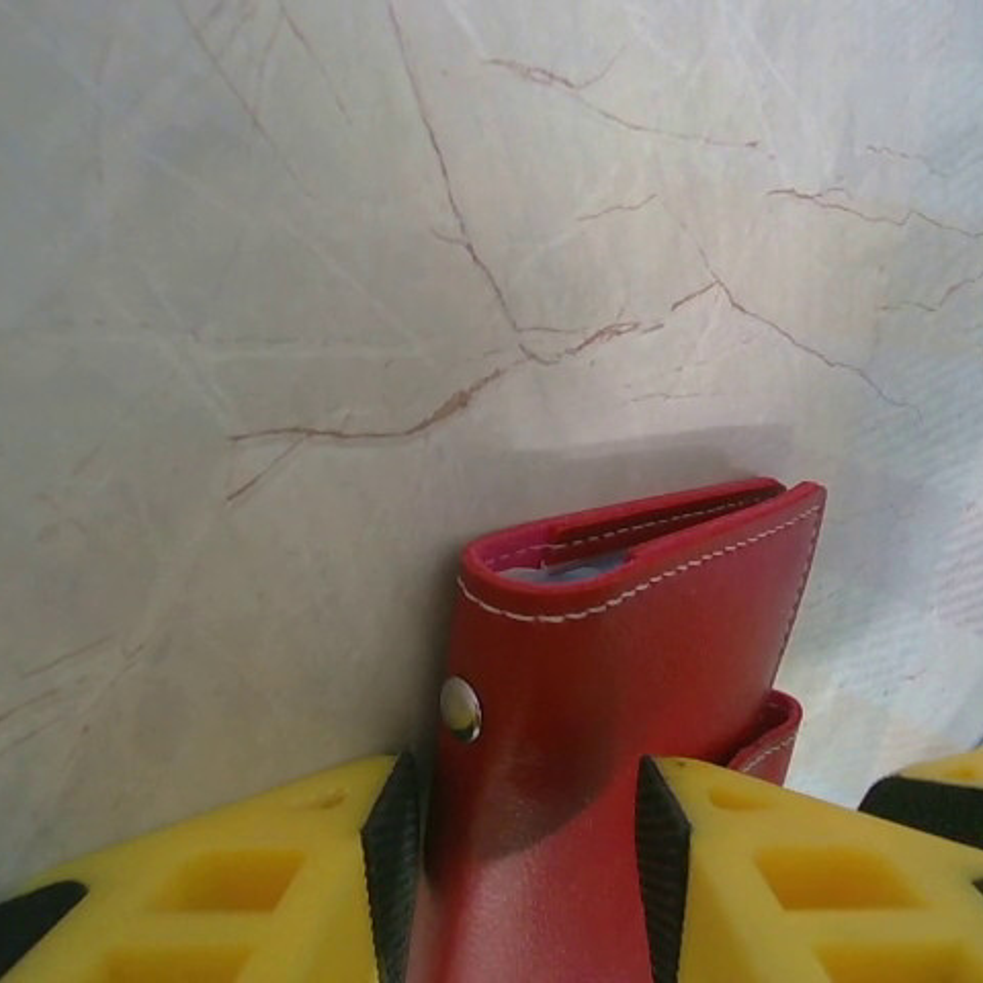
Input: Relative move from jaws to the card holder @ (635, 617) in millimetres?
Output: 12 millimeters to the right; 22 millimeters up; 5 millimeters forward.
